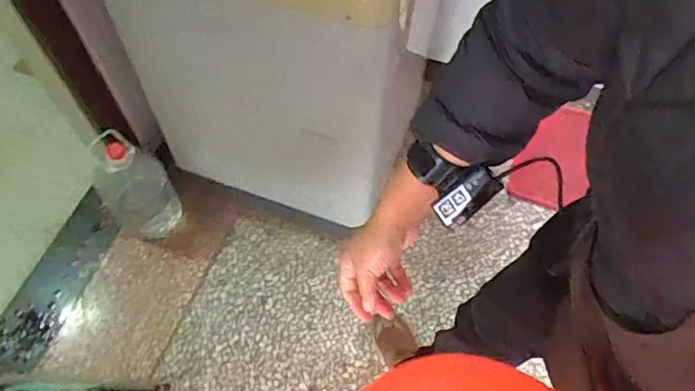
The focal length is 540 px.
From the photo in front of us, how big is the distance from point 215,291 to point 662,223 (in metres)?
1.239

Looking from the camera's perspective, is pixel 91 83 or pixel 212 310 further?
pixel 212 310

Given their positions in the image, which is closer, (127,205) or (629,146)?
(629,146)

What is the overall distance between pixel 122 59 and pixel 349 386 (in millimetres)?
880

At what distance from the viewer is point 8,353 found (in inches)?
50.08

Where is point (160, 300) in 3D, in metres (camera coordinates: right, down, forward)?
(-0.464, 0.262, 1.354)

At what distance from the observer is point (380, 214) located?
1.951 feet

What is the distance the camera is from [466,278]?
1.423m

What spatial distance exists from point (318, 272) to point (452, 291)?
0.348m

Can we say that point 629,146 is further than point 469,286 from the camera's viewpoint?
No

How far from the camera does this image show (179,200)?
1.405 meters

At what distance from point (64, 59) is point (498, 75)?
0.946 metres

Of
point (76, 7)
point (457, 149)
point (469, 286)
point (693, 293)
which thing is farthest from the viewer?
point (469, 286)

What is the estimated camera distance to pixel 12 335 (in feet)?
4.217

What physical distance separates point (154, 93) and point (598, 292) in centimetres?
99.4

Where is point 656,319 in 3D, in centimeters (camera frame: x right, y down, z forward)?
(16.8, 6.8, 30.1)

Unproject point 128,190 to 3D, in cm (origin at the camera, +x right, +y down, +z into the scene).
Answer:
(-54.5, -1.3, 134.8)

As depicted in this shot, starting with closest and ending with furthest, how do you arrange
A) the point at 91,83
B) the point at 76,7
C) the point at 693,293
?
the point at 693,293 < the point at 76,7 < the point at 91,83

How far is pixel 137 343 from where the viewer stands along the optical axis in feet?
4.258

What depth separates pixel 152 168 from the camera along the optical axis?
129.2 centimetres

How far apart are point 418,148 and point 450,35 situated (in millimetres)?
906

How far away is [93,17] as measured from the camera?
998 millimetres

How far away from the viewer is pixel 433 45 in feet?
4.490
